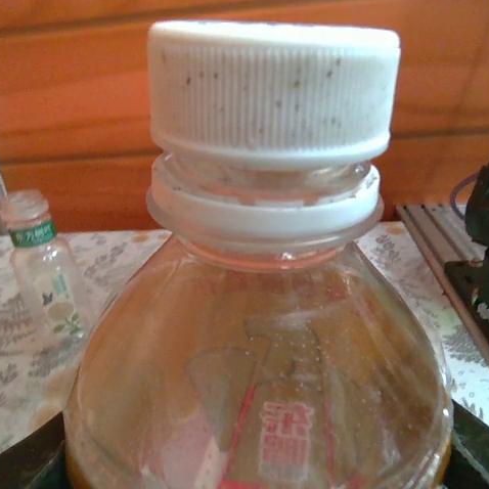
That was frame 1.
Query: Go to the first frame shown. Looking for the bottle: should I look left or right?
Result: Left.
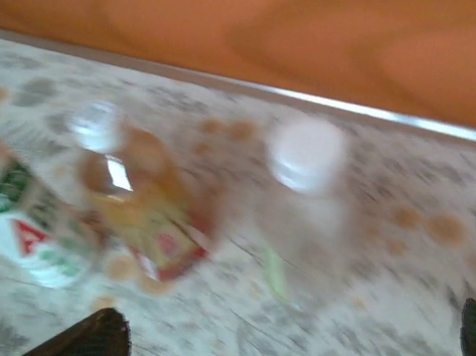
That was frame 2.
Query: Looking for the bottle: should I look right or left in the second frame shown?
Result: Left.
